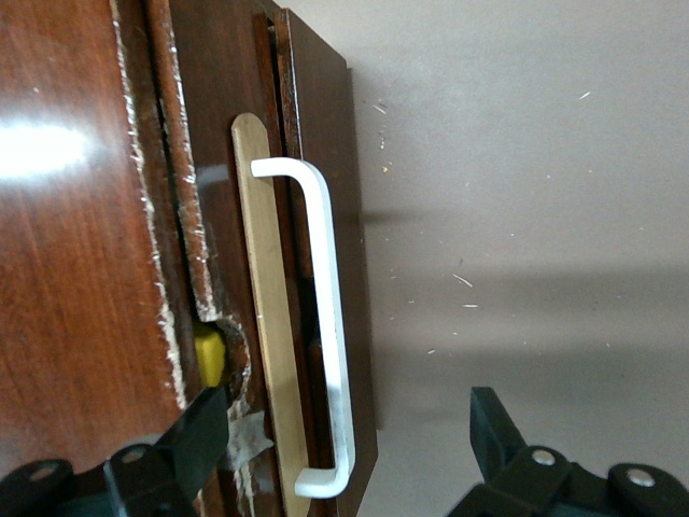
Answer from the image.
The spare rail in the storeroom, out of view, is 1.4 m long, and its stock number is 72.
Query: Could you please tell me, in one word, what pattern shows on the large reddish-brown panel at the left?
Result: Woodgrain
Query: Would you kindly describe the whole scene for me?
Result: A dark reddish-brown piece of furniture with worn, chipped edges stands on a grey surface scattered with small flecks. A white handle is fixed to a pale strip on its front, and something yellow shows through a gap. Black gripper parts are visible at the bottom left and bottom right.
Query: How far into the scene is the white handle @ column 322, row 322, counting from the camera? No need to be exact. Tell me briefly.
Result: Close to 8 inches.
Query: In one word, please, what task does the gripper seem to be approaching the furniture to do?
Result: Opening
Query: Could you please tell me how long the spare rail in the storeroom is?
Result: 1.4 m long
